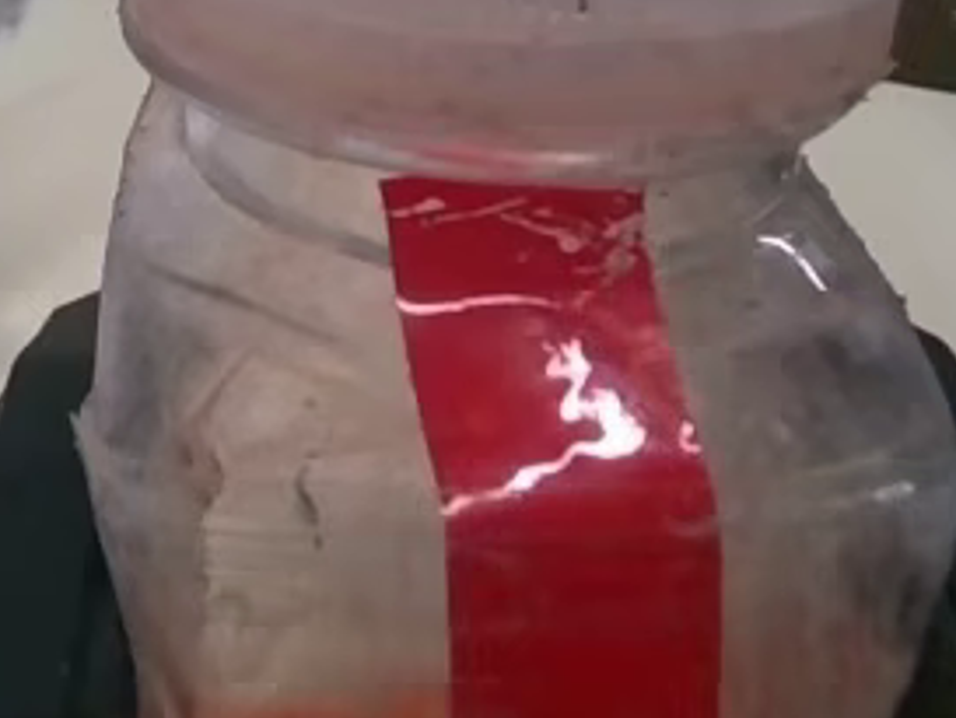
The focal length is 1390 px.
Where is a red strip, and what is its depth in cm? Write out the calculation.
Pixel: (562, 439)
Edges: (450, 607), (718, 582)
Span in the image = √((718 - 450)² + (607 - 582)²) = 269 px
True span ≈ 1.1 cm
Distance from the camera = focal length × true span / span in the image = 1390 × 1.1 / 269 = 5.7 cm
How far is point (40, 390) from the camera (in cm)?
7.6
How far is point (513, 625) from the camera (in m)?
0.058
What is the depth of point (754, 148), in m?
0.063
